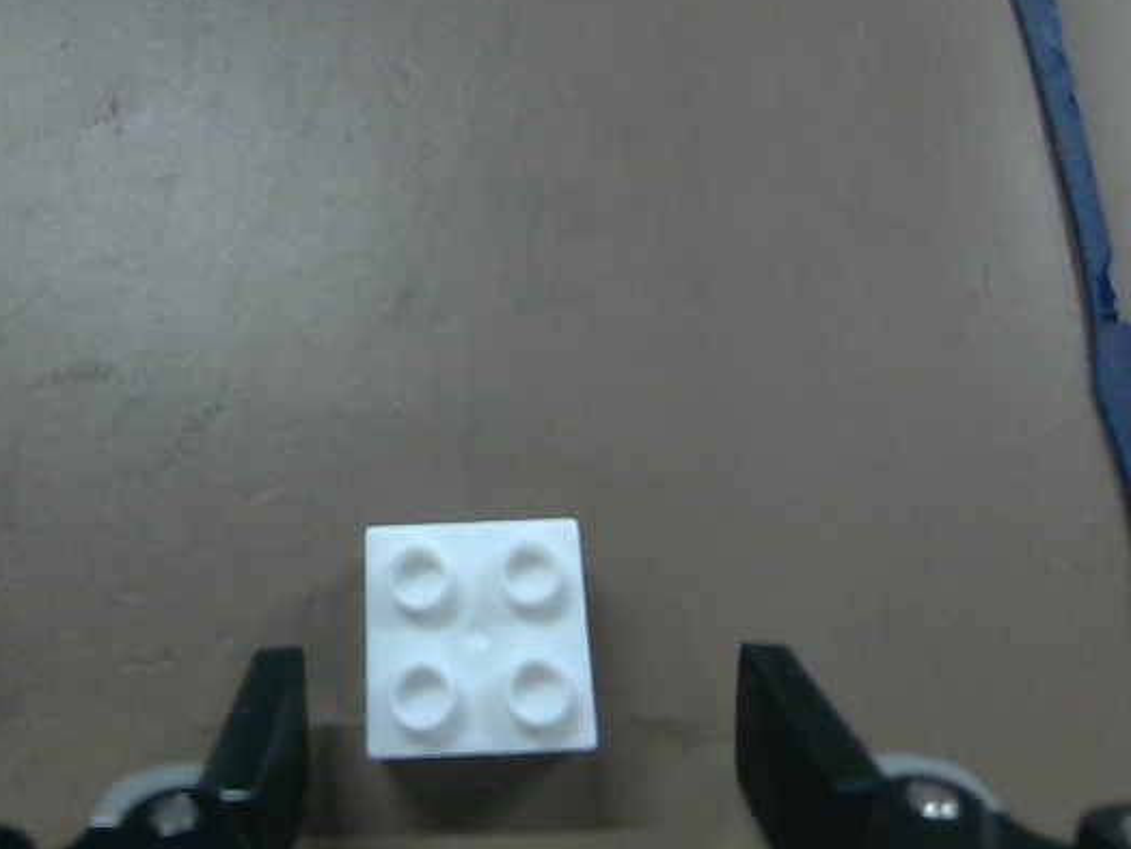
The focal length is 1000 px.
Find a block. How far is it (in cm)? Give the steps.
Pixel: (475, 603)
Opposite edges: (473, 524), (483, 755)
Apparent size = sqrt((483 - 473)^2 + (755 - 524)^2) = 231 px
True size ≈ 3.1 cm
Distance from the camera = focal length * true size / apparent size = 1000 * 3.1 / 231 = 13.4 cm
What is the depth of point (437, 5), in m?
0.206
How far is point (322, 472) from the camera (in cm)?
17.0
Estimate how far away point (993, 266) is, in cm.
18.2
